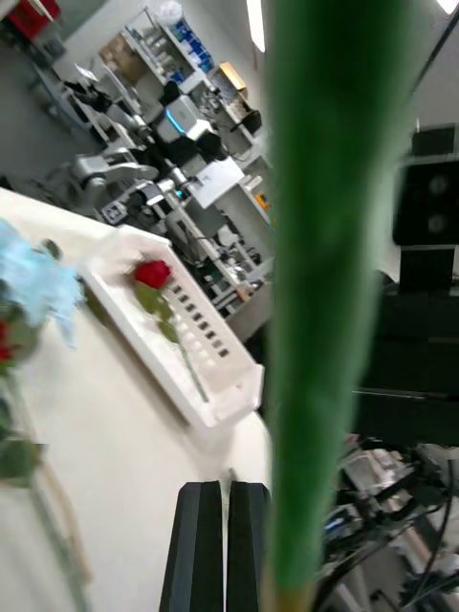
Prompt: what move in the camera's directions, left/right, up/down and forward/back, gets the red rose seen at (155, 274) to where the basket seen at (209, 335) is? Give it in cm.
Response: Right: 10.5 centimeters, down: 12.7 centimeters, forward: 8.1 centimeters.

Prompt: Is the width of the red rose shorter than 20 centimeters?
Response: Yes.

